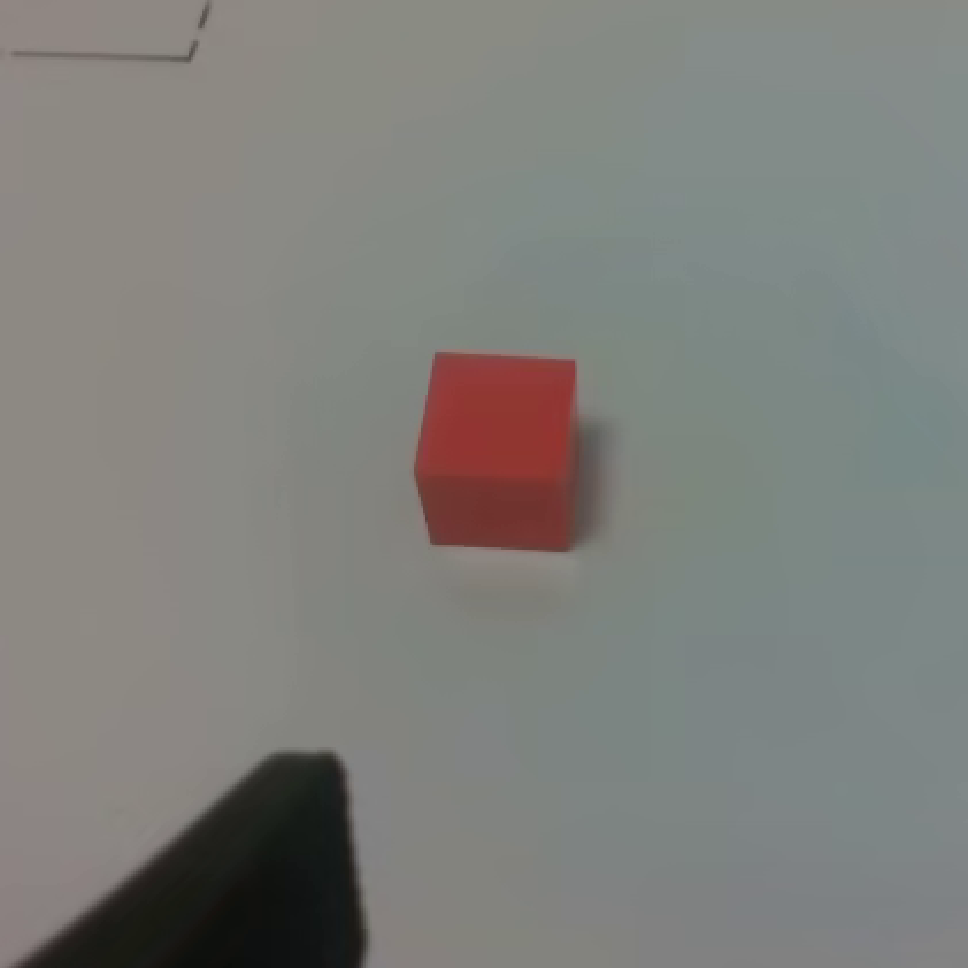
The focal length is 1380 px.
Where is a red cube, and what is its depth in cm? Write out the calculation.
Location: (500, 451)
Edges: (494, 548), (504, 358)
Apparent span = sqrt((504 - 494)^2 + (548 - 358)^2) = 190 px
Actual span: about 5.4 cm
Distance = focal length * actual span / apparent span = 1380 * 5.4 / 190 = 39.2 cm
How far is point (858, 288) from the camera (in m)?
0.458
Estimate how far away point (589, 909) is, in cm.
33.9
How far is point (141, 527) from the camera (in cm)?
40.1
